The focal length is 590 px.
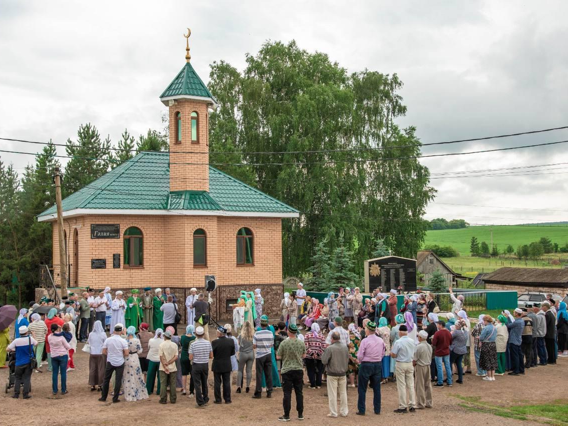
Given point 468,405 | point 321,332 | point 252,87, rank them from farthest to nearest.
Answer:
point 252,87, point 321,332, point 468,405

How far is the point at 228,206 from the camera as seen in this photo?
25.0m

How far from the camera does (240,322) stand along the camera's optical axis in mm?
20311

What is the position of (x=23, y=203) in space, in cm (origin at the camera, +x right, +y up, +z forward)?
(-1693, 65, 3850)

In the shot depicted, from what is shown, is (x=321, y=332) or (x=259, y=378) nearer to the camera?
(x=259, y=378)

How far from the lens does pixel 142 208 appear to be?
76.6ft

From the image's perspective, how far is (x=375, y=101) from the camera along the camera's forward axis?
41.6 metres

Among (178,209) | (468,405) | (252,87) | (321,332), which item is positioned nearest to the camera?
(468,405)

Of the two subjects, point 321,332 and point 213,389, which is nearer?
point 213,389

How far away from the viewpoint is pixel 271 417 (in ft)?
37.0

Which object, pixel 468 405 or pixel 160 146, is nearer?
pixel 468 405

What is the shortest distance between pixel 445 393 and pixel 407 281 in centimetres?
1639

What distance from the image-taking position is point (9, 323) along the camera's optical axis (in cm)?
1524

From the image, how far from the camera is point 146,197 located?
24051mm

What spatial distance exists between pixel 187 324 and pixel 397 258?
11.5 metres

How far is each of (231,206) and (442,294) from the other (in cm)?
1089

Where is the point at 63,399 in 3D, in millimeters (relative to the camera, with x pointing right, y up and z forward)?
(-4681, -3959, 12589)

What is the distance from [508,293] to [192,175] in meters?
17.0

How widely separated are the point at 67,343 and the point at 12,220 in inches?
1030

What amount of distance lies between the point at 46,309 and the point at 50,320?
185cm

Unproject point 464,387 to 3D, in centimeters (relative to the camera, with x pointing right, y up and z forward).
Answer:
(422, -408, 1378)

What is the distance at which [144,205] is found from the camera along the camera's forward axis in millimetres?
23566

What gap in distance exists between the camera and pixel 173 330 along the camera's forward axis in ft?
40.2
